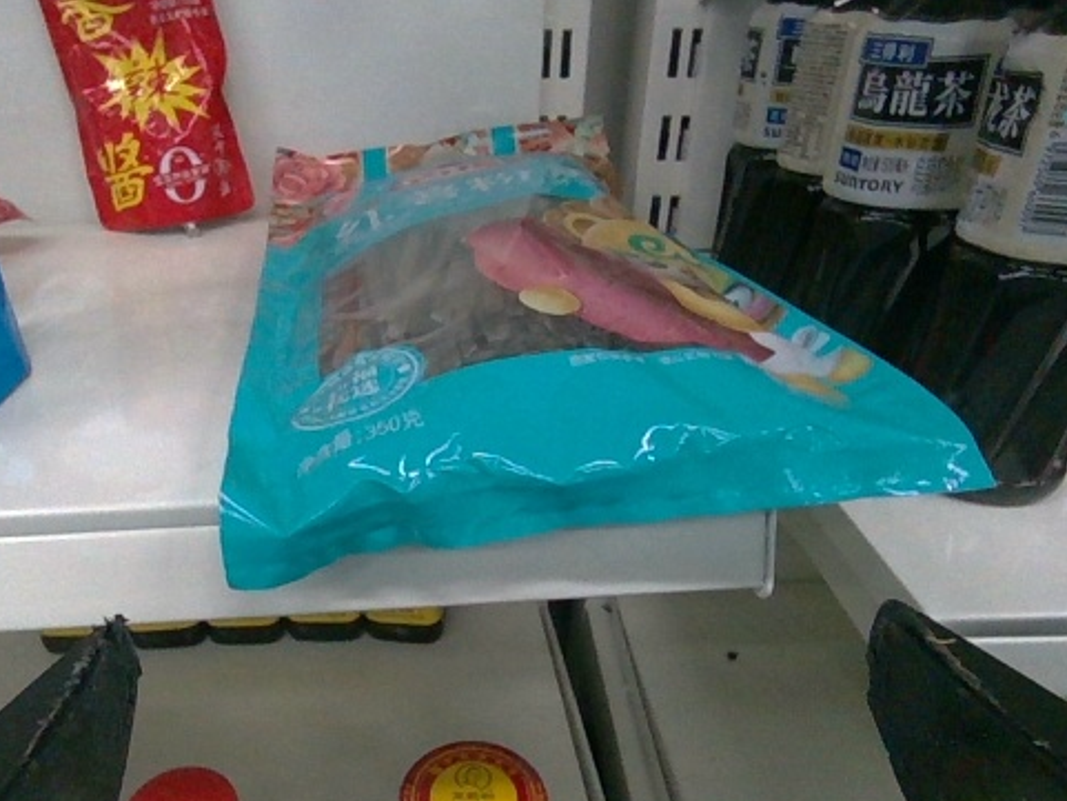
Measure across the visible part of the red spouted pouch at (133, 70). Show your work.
Actual span ≈ 9.1 cm
Endpoints: (70, 89), (224, 44)
Apparent span = √((224 − 70)² + (89 − 44)²) = 160 px
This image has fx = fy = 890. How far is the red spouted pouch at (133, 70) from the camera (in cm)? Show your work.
Distance = focal length × actual span / apparent span = 890 × 9.1 / 160 = 50.6 cm
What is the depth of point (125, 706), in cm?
9.7
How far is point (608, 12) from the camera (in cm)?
54.3
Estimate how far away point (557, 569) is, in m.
0.256
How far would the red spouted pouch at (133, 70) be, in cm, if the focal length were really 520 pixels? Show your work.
Distance = focal length × actual span / apparent span = 520 × 9.1 / 160 = 29.6 cm
